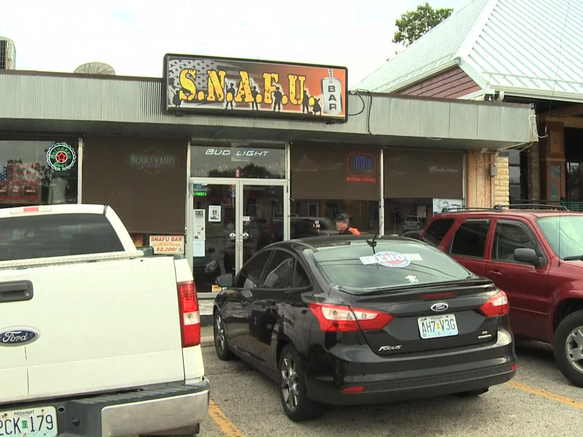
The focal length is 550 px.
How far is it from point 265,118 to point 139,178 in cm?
250

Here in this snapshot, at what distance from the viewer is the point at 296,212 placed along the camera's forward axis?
34.9 ft

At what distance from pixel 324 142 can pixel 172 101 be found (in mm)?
3380

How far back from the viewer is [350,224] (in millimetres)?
11109

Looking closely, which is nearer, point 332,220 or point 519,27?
point 332,220

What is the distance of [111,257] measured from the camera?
155 inches

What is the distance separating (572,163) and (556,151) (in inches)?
62.6

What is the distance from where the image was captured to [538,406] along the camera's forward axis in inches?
196

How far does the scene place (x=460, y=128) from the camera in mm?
10350

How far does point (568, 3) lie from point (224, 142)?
45.8ft

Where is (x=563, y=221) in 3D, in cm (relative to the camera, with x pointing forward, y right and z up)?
(669, 315, -4)

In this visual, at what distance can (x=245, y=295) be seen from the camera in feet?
19.0

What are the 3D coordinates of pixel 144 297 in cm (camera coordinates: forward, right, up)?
(313, -84, -45)

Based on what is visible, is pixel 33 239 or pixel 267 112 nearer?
pixel 33 239

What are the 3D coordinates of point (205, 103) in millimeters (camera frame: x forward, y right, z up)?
(8652, -1363, 1814)

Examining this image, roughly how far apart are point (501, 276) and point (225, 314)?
326 cm

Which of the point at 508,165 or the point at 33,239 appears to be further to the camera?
the point at 508,165

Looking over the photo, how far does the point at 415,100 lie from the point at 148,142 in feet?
15.8

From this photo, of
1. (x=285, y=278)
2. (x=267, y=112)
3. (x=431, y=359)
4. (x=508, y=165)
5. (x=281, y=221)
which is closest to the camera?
(x=431, y=359)

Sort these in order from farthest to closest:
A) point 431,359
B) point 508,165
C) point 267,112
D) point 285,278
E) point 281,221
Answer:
point 508,165
point 281,221
point 267,112
point 285,278
point 431,359

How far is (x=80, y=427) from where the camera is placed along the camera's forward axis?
294cm

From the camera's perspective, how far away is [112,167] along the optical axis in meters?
9.51

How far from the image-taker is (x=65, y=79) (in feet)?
26.7
